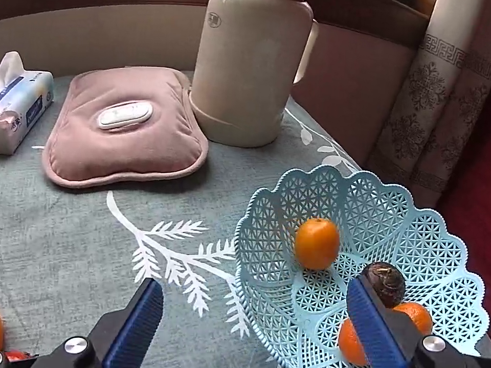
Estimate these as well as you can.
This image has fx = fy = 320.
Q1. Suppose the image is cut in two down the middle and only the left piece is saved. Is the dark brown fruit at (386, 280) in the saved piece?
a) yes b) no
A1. b

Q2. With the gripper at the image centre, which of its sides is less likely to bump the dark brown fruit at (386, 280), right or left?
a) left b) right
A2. a

